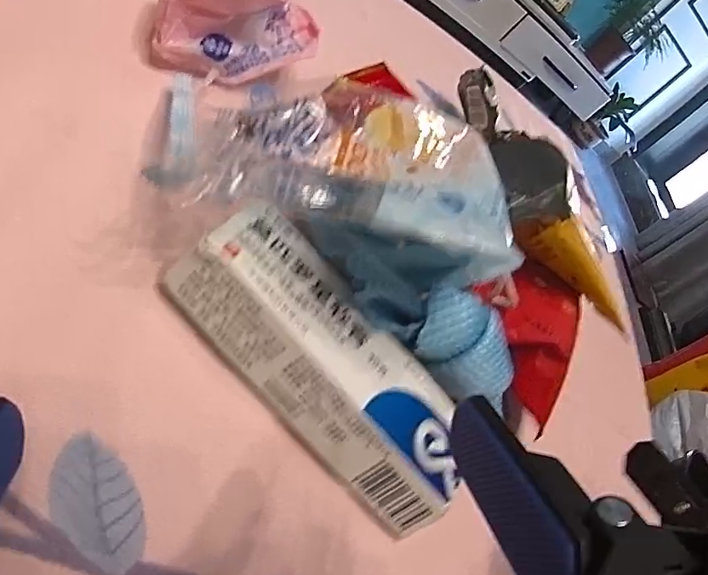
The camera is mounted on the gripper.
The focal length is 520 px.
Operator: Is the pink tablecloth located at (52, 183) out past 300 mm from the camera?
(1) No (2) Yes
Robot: (1) No
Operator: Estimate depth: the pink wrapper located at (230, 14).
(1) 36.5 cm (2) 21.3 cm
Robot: (2) 21.3 cm
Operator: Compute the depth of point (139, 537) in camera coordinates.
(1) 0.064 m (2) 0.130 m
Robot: (2) 0.130 m
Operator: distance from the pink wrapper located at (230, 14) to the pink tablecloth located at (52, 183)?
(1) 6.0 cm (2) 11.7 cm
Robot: (2) 11.7 cm
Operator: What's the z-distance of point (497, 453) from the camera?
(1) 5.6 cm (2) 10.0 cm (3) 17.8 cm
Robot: (2) 10.0 cm
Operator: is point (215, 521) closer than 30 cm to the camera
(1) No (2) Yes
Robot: (2) Yes
